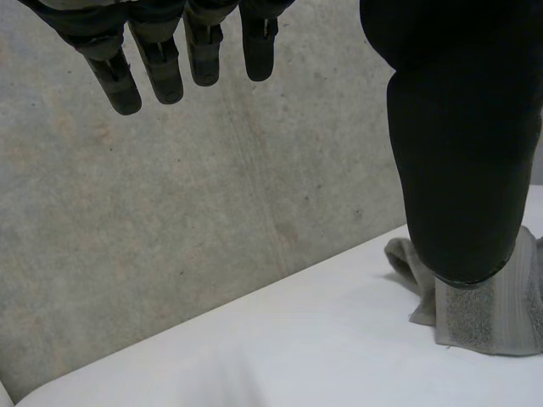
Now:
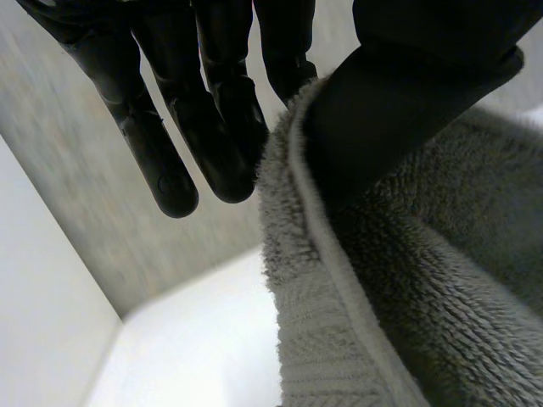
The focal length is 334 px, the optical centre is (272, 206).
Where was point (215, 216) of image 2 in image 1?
[143, 283]
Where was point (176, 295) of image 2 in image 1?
[86, 373]
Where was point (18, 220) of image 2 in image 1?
out of view
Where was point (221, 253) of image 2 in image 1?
[147, 324]
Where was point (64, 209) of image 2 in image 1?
out of view
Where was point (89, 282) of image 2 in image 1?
out of view
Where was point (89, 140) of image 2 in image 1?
[4, 191]
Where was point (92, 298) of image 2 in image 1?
out of view
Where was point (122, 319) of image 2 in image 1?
[14, 401]
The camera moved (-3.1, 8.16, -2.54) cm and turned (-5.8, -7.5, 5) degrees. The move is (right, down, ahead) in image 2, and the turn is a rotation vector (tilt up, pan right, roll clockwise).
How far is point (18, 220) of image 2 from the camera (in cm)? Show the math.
Match in image 1: out of view, so can't triangulate
Estimated depth ≈ 55.8 cm
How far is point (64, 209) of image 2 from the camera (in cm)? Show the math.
Match in image 1: out of view, so can't triangulate
Estimated depth ≈ 67.0 cm
